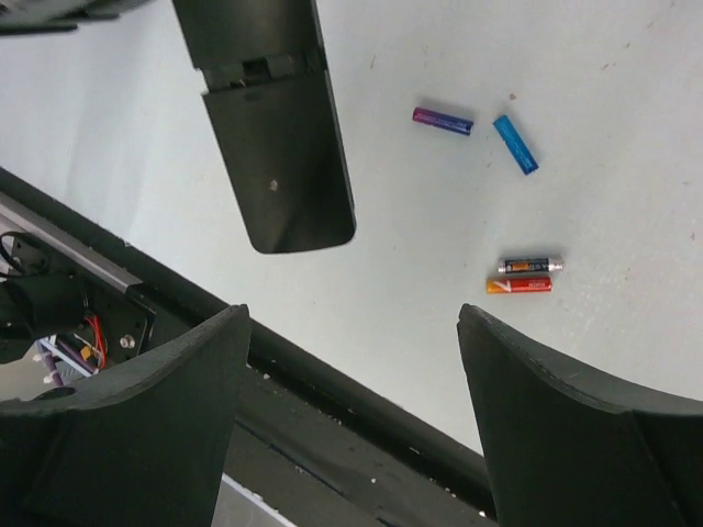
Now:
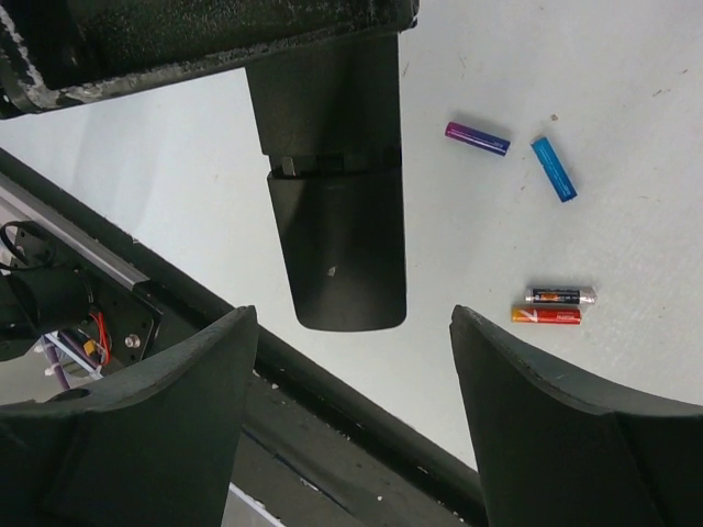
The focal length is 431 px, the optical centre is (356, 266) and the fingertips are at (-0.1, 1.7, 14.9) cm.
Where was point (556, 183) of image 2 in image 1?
[518, 158]
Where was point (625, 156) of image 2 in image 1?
[580, 128]
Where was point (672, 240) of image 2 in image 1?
[630, 204]
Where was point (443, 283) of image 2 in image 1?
[421, 263]
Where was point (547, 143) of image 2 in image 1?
[507, 120]
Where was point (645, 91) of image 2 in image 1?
[594, 66]
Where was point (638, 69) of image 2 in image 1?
[586, 46]
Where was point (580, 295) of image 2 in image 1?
[549, 263]
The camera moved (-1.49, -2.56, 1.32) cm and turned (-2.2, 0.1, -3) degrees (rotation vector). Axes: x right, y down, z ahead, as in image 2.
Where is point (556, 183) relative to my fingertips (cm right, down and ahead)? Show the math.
Same point in image 1: (518, 158)
Lens distortion: small
Without the rotation = (518, 158) rotated by (2.2, -0.1, 3) degrees = (525, 149)
Disparity in y = 149 − 183 = -34 px
Pixels from centre = 149 − 266 = -117 px
Depth = (focal length × move down − pixels from centre × move ahead) / disparity = (431 × (-2.56) − (-117) × 1.32) / (-34) = (-1103.36 − (-154.44)) / (-34) = -948.92 / (-34) = 27.9 cm
Right of the camera = (x − centre x) × depth / focal length = (556 − 356) × 27.9 / 431 = 12.9 cm
Down from the camera = (y − centre y) × depth / focal length = (183 − 266) × 27.9 / 431 = -5.4 cm
Offset = (right, down, depth) − fingertips = (12.9, -5.4, 27.9) − (-0.1, 1.7, 14.9) = (13.0, -7.1, 13.0) cm
Between the fingers? no
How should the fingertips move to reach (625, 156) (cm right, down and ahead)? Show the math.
Same point in image 1: (580, 128)
Lens distortion: small
Without the rotation = (580, 128) rotated by (2.2, -0.1, 3) degrees = (589, 122)
Disparity in x = 589 − 625 = -36 px
Pixels from centre = 589 − 356 = 233 px
Depth = (focal length × move right − pixels from centre × move ahead) / disparity = (431 × (-1.49) − 233 × 1.32) / (-36) = (-642.19 − 307.56) / (-36) = -949.75 / (-36) = 26.4 cm
Right of the camera ≈ 16.7 cm
Down from the camera ≈ -6.8 cm
Offset = (right, down, depth) − fingertips = (16.7, -6.8, 26.4) − (-0.1, 1.7, 14.9) = (16.8, -8.5, 11.5) cm
Between the fingers? no
